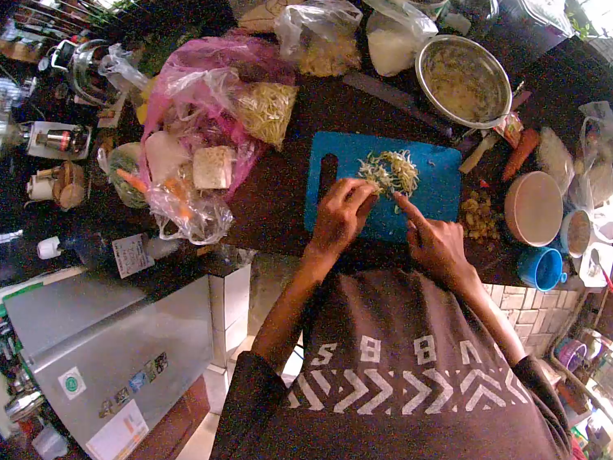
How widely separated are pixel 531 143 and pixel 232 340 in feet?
5.171

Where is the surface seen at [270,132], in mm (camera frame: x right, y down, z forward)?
(-69, -178, 435)

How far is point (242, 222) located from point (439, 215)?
1.274ft

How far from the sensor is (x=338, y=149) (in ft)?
1.479

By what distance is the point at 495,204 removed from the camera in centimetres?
40.4

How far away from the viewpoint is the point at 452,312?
28.3 centimetres

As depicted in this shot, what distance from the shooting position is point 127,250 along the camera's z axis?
0.891 metres

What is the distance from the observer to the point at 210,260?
3.815 ft

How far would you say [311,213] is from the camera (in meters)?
0.478

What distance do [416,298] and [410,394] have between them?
16.2 cm

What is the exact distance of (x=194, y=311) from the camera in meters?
1.100

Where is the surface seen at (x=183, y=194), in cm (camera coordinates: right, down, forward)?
(-24.8, -7.0, 45.9)

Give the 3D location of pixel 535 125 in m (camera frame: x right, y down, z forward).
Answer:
(0.509, -0.244, 0.350)

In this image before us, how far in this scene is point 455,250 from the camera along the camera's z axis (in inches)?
13.87

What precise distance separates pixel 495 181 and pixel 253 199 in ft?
1.620

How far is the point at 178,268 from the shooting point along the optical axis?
1049 mm

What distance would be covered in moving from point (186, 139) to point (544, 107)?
32.26 inches

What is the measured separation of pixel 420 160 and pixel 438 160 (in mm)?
37
